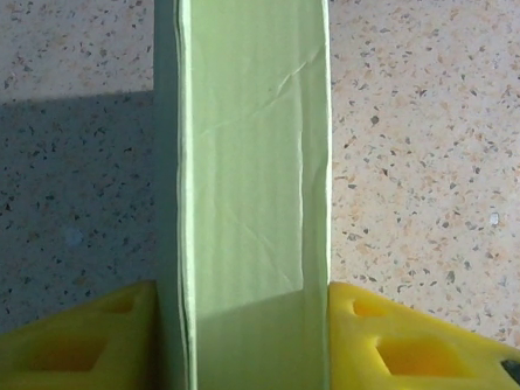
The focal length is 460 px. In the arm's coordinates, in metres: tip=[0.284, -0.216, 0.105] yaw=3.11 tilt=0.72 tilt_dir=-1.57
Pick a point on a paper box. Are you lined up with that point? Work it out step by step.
Paper box: at (248, 124)
Where the gripper would land, going straight down: (242, 312)
Error right in the image ~ 0.002 m
Error up in the image ~ 0.034 m
Image right, in the arm's axes = (cos(yaw), sin(yaw)) = (cos(3.11), sin(3.11)) = (-1.000, 0.032)
Image up, in the arm's axes = (-sin(yaw), cos(yaw)) = (-0.032, -1.000)
Move = error right * image right + error up * image up = 0.002 * (-1.000, 0.032) + 0.034 * (-0.032, -1.000) = (-0.003, -0.034) m
New position = tip + move = (0.284, -0.216) + (-0.003, -0.034) = (0.281, -0.250) m
Distance to move = sqrt((-0.003)**2 + (-0.034)**2) = 0.034 m
Lined up (within 0.02 m)? 0.034 >= 0.02, so no
